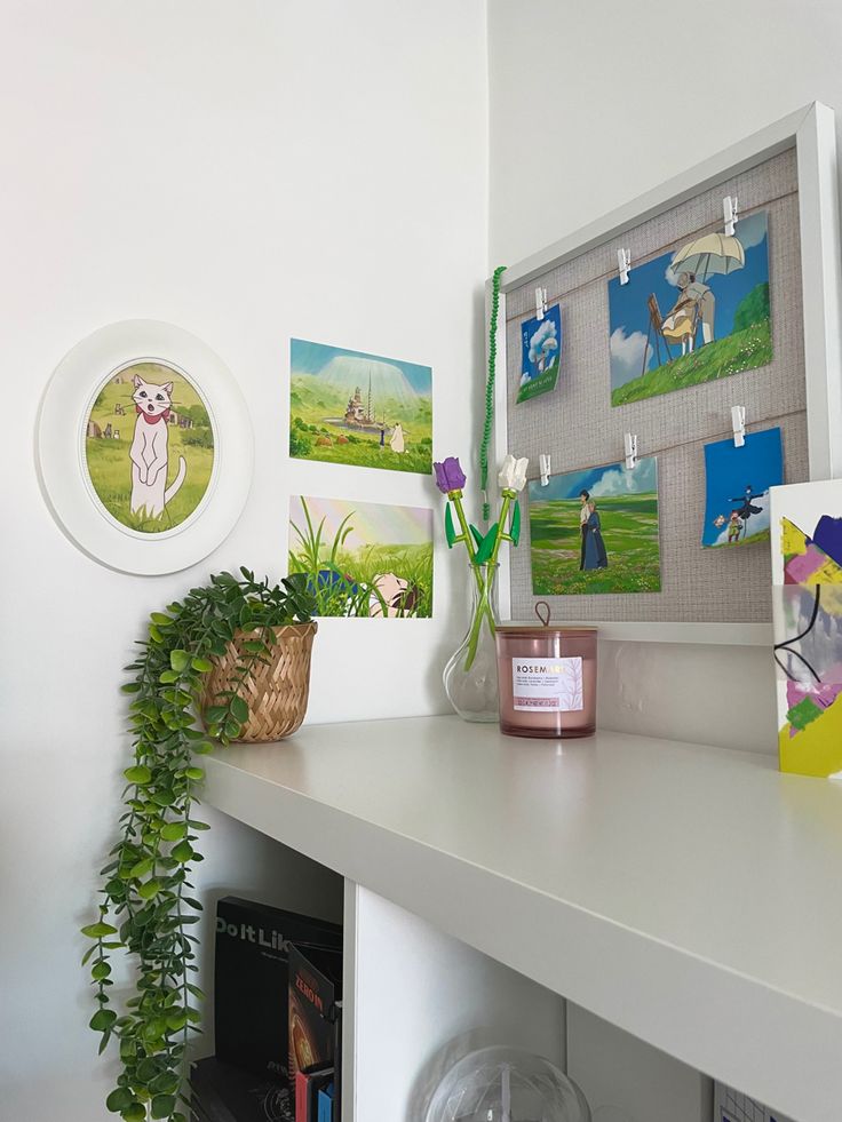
Operator: how far the clear glass bud vase located at (x=476, y=652) from the landscape postcard with mountain located at (x=359, y=408)
A) 44.3 cm
B) 24.8 cm
C) 79.4 cm
D) 13.8 cm
Robot: B)
Operator: how far the pink glass candle jar located at (x=546, y=679) from the postcard on wall located at (x=691, y=313)
A) 31.0 cm
B) 52.1 cm
Robot: A)
Operator: What's the z-distance of the landscape postcard with mountain located at (x=359, y=408) from the camera?
A) 109.2 cm
B) 189.2 cm
C) 63.1 cm
Robot: A)
